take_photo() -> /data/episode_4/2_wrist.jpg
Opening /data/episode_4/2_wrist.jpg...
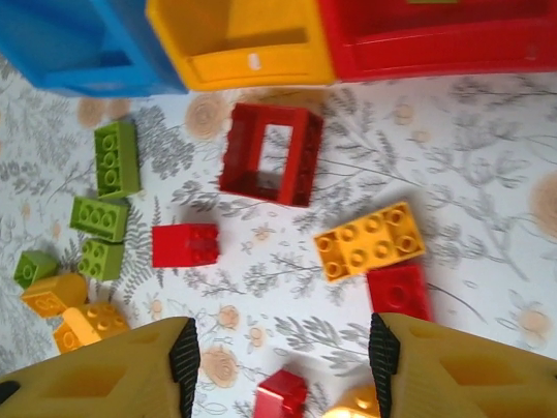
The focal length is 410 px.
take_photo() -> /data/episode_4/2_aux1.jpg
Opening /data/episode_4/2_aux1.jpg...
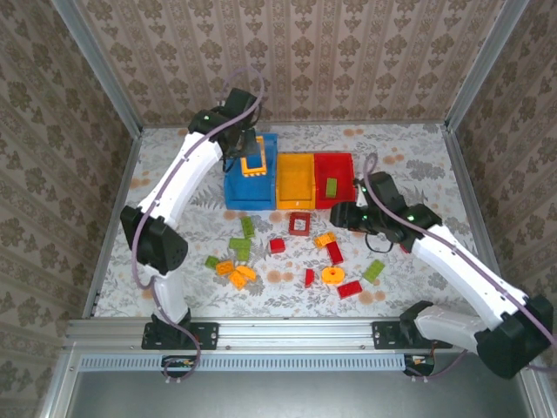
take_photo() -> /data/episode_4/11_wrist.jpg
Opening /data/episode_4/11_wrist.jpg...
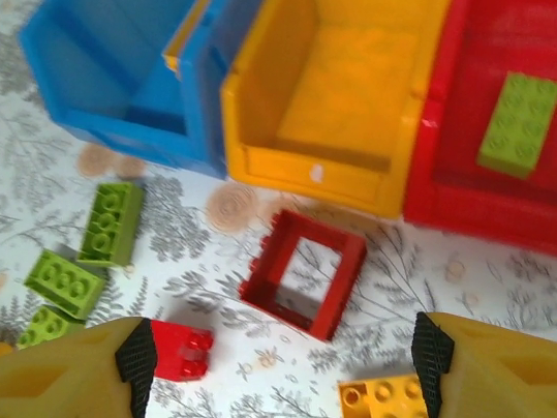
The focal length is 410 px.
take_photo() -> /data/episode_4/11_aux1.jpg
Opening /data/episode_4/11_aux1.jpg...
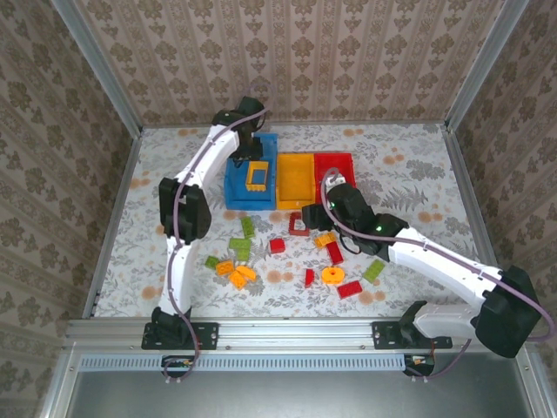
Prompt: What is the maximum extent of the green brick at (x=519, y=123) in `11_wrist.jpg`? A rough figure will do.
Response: 0.07 m

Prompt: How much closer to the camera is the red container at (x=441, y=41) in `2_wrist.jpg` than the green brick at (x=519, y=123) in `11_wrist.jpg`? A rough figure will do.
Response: 0.04 m

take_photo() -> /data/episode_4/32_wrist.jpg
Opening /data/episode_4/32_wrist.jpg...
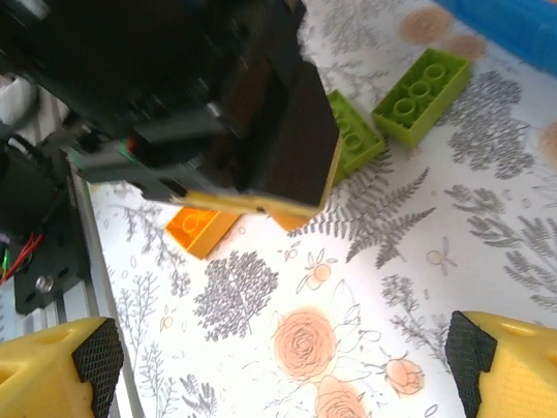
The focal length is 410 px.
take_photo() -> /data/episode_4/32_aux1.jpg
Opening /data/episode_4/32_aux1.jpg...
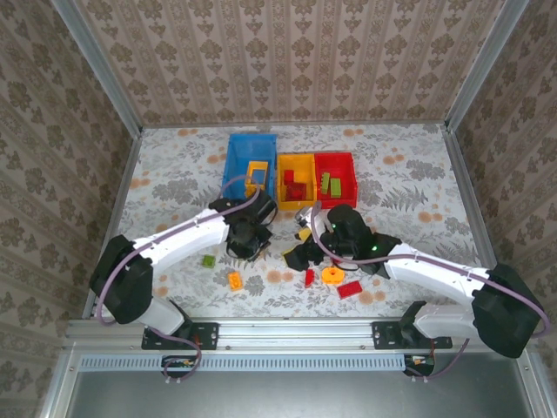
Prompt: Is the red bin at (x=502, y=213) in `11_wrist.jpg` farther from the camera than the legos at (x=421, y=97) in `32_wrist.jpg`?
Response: no

